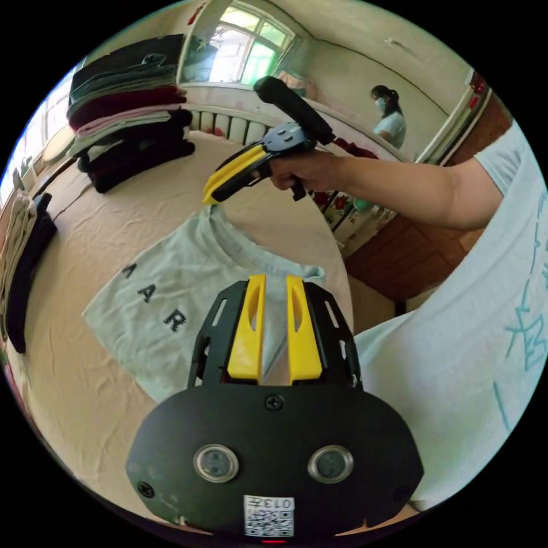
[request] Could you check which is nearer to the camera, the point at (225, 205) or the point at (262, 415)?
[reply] point at (262, 415)
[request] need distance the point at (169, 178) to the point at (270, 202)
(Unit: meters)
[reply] 0.270
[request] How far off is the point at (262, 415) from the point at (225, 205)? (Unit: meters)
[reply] 0.349
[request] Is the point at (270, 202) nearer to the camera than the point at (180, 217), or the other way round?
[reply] point at (180, 217)
